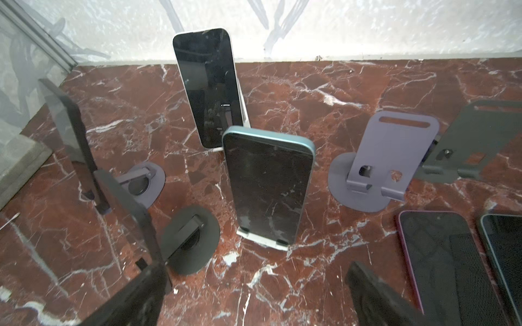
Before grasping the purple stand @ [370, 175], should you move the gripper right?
yes
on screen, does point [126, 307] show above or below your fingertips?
below
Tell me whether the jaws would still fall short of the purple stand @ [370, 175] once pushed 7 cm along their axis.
yes
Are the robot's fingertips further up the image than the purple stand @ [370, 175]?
no
